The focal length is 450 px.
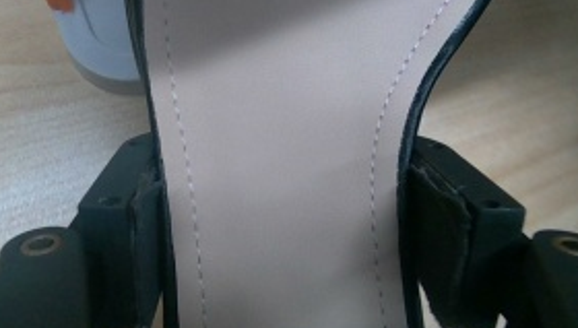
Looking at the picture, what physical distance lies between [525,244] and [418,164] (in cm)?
2.5

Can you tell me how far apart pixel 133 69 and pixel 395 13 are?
0.089 meters

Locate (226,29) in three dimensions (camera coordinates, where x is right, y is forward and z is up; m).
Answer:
(-0.012, 0.086, 0.026)

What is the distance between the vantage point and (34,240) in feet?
0.229

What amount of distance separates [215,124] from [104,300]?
0.126ft

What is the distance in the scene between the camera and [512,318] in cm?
7.7

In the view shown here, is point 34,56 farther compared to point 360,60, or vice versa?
point 34,56

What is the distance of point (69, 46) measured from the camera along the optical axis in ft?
0.450

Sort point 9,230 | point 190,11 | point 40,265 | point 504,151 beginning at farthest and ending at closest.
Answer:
point 504,151 > point 9,230 > point 190,11 > point 40,265

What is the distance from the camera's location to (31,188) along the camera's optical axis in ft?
0.445

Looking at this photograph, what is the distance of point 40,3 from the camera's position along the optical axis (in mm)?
148

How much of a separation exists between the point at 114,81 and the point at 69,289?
0.318ft

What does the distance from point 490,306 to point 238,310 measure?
0.150ft

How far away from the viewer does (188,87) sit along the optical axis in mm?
87

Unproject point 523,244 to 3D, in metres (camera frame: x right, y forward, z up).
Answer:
(0.039, 0.078, -0.014)

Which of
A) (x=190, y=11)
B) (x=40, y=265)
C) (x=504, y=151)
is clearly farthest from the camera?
(x=504, y=151)

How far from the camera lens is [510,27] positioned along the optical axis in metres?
0.197

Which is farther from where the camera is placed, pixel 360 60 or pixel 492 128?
pixel 492 128

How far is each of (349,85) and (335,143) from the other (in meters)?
0.012

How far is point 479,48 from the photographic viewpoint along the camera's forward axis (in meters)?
0.191

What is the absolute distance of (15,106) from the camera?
0.139m

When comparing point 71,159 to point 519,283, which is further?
point 71,159

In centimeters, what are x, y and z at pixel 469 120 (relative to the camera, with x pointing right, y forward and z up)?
(7.0, 18.2, 1.7)
